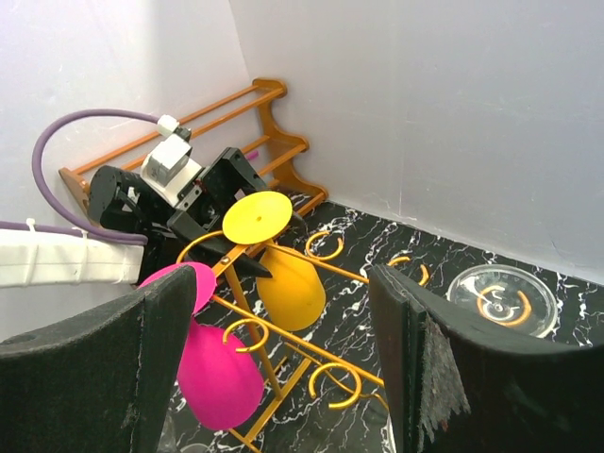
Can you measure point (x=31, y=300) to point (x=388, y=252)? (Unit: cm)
70.2
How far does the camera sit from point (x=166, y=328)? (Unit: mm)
114
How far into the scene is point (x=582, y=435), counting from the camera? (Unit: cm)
4.7
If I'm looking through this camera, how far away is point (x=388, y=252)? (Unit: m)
0.791
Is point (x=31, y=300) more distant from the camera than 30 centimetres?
yes
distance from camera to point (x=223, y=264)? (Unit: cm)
35.1
